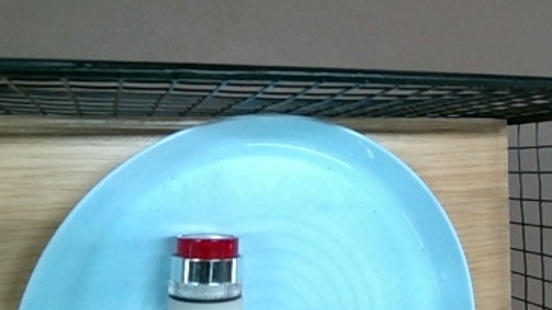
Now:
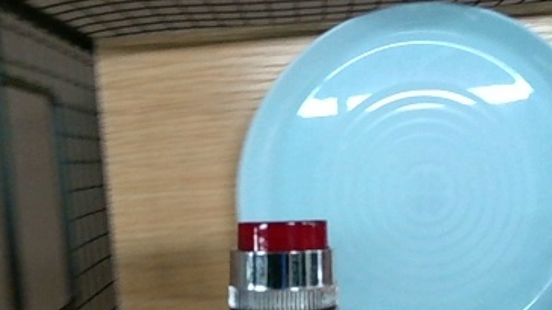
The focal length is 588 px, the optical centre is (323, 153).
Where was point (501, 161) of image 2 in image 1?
[350, 298]
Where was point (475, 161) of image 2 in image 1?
[322, 299]
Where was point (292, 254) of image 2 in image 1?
moved
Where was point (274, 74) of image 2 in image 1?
[78, 180]
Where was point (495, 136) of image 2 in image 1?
[346, 270]
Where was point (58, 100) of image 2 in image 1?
out of view
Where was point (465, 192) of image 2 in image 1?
out of view
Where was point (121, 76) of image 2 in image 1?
out of view
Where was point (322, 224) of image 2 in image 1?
moved
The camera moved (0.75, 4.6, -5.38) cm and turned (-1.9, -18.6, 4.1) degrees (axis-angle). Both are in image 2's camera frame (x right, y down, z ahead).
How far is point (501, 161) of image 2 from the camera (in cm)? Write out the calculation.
In image 1: (350, 298)
Lens distortion: small
Corrected for the turn = (350, 298) rotated by (1.9, 18.6, -4.1) degrees = (561, 278)
Disparity in y = 278 - 161 = 117 px
Pixels from centre = 278 - 153 = 125 px
Depth = (focal length × move down - pixels from centre × move ahead) / disparity = (588 × 4.6 - 125 × (-5.38)) / 117 = (2704.8 - (-672.5)) / 117 = 3377.3 / 117 = 28.9 cm
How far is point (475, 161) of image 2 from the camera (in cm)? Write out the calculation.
In image 1: (322, 299)
Lens distortion: small
Corrected for the turn = (322, 299) rotated by (1.9, 18.6, -4.1) degrees = (529, 279)
Disparity in y = 279 - 161 = 118 px
Pixels from centre = 279 - 153 = 126 px
Depth = (focal length × move down - pixels from centre × move ahead) / disparity = (588 × 4.6 - 126 × (-5.38)) / 118 = (2704.8 - (-677.88)) / 118 = 3382.68 / 118 = 28.7 cm
